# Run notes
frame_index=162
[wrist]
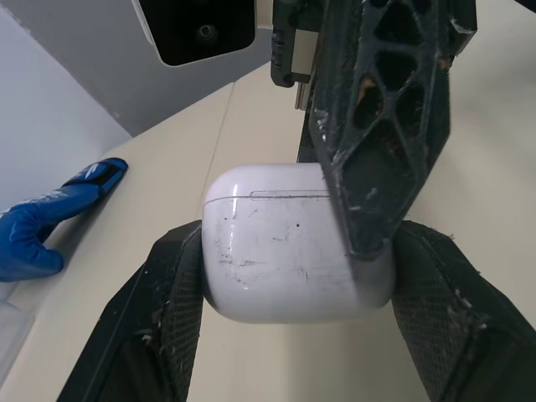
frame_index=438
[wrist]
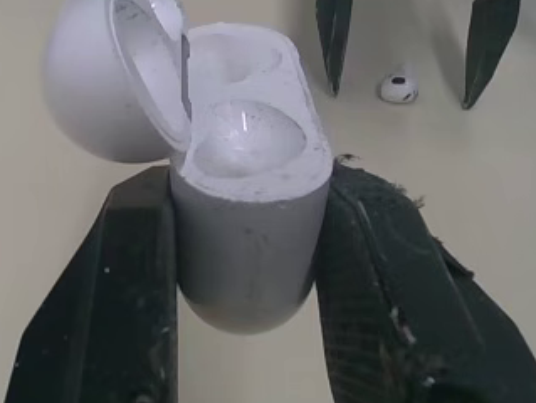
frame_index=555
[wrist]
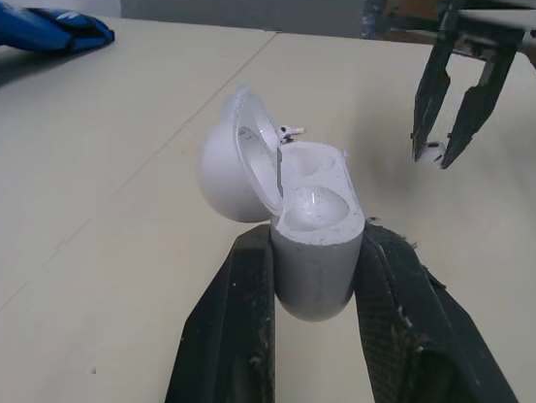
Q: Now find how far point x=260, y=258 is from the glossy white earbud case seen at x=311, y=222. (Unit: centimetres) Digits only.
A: 1.4
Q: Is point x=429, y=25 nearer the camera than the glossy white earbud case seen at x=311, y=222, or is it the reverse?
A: glossy white earbud case seen at x=311, y=222
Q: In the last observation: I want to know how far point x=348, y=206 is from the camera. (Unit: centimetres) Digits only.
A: 8.5
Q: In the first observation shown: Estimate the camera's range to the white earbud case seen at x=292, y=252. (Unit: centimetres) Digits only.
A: 7.9
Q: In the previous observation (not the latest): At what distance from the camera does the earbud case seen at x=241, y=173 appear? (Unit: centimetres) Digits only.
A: 8.1
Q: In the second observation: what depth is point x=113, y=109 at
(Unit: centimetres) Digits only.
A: 8.2
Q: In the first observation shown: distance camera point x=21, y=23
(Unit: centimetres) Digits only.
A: 78.2
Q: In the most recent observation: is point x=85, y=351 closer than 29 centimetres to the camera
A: yes
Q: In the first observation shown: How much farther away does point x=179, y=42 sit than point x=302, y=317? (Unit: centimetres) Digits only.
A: 4.5
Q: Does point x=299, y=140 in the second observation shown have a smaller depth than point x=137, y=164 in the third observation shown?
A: yes
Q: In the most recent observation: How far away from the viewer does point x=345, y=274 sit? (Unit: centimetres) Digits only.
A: 8.2
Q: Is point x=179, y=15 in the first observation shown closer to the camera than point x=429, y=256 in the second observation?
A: no
